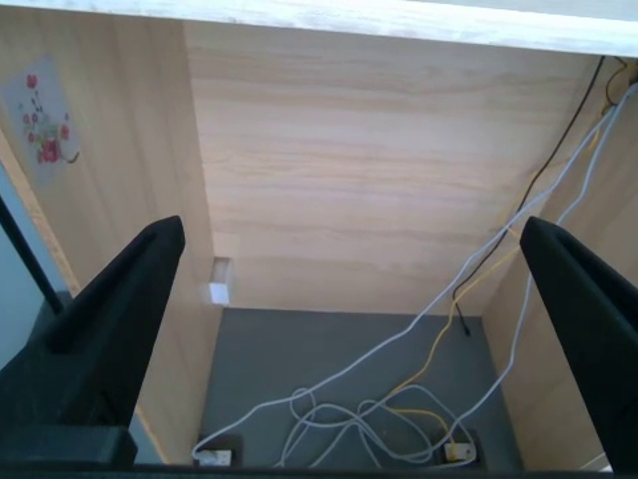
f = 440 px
Estimate the distance from the camera to the surface at 392,155. I need it in mm.
Answer: 866
farther from camera: the surface at 234,91 or the surface at 342,414?
Answer: surface at 342,414
Compared to the surface at 120,67, how much farther from the lens is the surface at 245,306? I need it in mm.
Answer: 701
In this picture, how far from the camera is the surface at 364,415? I need it in mm.
Answer: 1034
I want to know how far the surface at 350,441 is from the camera. I need it in mm.
Answer: 999
Work out how far the surface at 350,441 is from the surface at 342,414. I need it in mm.
Answer: 59
